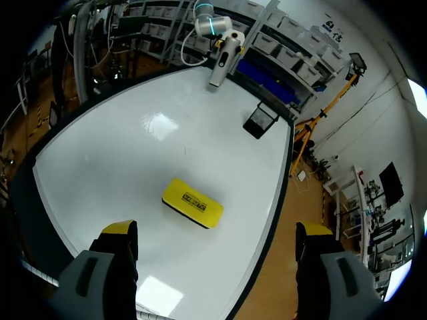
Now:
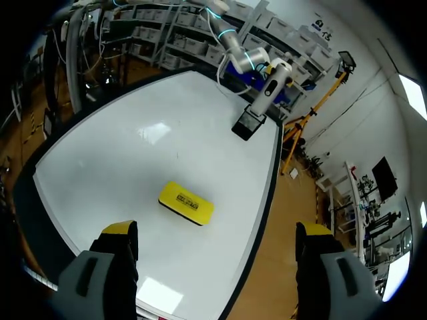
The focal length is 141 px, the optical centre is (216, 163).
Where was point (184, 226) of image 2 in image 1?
[190, 228]
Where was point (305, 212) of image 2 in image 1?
[311, 215]
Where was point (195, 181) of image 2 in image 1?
[203, 179]
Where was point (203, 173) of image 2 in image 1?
[212, 172]
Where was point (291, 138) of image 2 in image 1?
[300, 139]
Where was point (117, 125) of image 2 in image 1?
[122, 118]
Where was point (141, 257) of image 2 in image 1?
[140, 257]
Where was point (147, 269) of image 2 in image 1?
[147, 272]
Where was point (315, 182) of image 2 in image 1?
[322, 185]
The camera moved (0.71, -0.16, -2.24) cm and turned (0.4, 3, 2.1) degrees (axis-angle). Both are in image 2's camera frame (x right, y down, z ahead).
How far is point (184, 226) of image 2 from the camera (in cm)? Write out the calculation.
Match in image 1: (190, 228)
Lens distortion: too large to triangulate
Estimated depth ≈ 26.0 cm
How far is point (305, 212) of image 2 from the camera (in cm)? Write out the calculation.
Match in image 1: (311, 215)
Lens distortion: too large to triangulate
Estimated depth ≈ 158.3 cm
